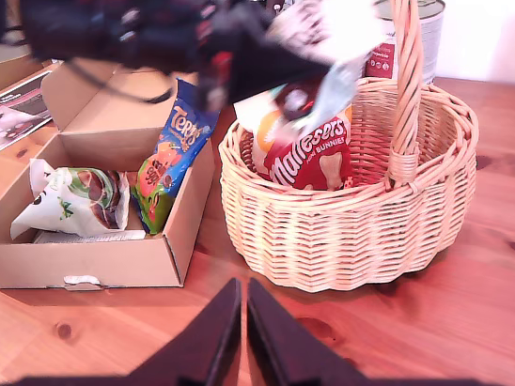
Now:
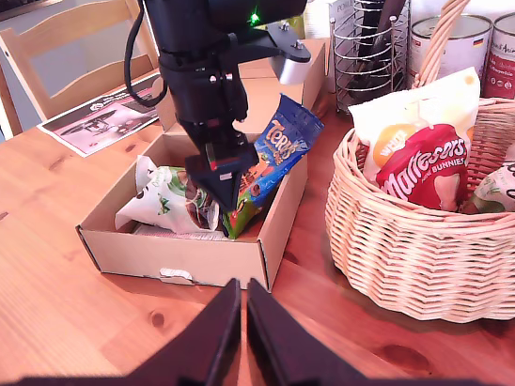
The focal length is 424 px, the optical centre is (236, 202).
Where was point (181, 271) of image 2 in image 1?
[88, 277]
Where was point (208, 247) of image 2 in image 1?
[112, 248]
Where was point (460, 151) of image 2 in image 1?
[340, 131]
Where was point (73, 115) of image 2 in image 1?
out of view
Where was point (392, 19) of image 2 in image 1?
[276, 7]
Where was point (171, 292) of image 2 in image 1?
[77, 300]
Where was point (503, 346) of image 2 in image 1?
[395, 304]
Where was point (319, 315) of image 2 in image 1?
hidden
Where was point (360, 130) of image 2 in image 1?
[246, 117]
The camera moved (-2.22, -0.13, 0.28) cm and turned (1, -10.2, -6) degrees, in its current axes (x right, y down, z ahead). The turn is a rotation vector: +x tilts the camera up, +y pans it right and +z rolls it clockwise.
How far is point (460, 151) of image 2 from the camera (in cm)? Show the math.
Match in image 1: (340, 131)
Lens distortion: small
Corrected for the turn = (340, 131) rotated by (-1, 10.2, 6) degrees = (431, 150)
Shift in x = 431 - 460 = -29 px
Pixels from centre = 431 - 236 = 195 px
Depth = (focal length * move right - pixels from centre * move ahead) / shift = (424 * (-2.22) - 195 * 0.28) / (-29) = (-941.28 - 54.6) / (-29) = -995.88 / (-29) = 34.3 cm
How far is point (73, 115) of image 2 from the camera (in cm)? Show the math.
Match in image 1: out of view, so can't triangulate
Estimated depth: about 85.3 cm
